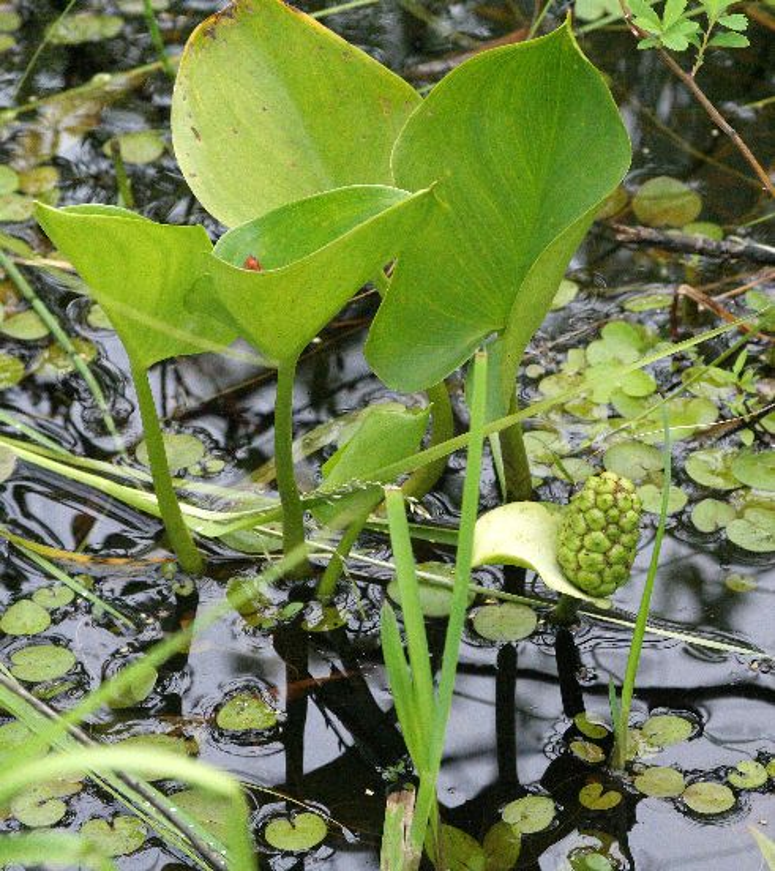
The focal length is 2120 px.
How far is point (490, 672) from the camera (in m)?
0.584
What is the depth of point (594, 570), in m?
0.546
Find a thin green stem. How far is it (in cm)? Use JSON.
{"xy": [643, 608], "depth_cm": 52.9}
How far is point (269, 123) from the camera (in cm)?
59.2
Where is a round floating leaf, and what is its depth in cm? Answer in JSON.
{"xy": [431, 590], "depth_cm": 60.4}
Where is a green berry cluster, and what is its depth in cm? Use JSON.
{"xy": [600, 534], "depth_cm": 54.4}
